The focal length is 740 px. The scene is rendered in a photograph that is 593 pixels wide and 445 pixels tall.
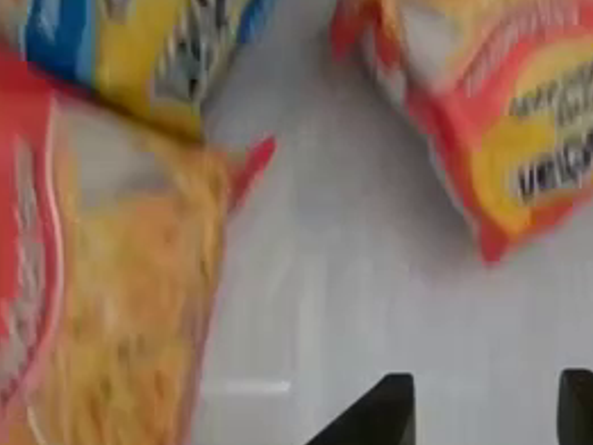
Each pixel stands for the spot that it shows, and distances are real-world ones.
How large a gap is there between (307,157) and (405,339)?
7.2cm

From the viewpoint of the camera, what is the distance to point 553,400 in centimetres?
25.0

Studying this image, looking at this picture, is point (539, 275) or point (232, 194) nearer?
point (232, 194)

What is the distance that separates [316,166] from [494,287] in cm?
7.7

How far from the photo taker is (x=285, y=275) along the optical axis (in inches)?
9.68

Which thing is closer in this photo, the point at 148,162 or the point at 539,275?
the point at 148,162

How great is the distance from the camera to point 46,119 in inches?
8.44

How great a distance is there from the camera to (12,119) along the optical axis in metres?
0.21

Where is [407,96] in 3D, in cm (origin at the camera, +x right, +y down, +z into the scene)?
(3.7, -4.1, 24.2)

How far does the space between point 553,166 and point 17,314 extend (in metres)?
0.17

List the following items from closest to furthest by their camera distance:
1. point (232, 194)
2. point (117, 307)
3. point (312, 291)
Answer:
point (117, 307) → point (232, 194) → point (312, 291)

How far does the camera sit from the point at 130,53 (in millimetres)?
218

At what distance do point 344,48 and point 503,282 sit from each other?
100 mm

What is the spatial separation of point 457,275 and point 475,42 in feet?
0.27

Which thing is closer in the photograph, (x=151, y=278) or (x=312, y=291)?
(x=151, y=278)

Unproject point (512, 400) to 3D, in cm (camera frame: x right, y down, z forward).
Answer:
(7.6, 6.3, 24.8)

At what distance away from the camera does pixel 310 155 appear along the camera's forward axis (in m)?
0.26

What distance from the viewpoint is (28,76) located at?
0.22m

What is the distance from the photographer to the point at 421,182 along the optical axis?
26.7 cm

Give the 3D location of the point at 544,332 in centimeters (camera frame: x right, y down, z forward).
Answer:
(9.1, 4.0, 25.8)

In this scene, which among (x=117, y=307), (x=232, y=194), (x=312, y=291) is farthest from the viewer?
(x=312, y=291)

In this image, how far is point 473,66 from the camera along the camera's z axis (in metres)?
0.24

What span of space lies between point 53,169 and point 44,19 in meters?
0.04
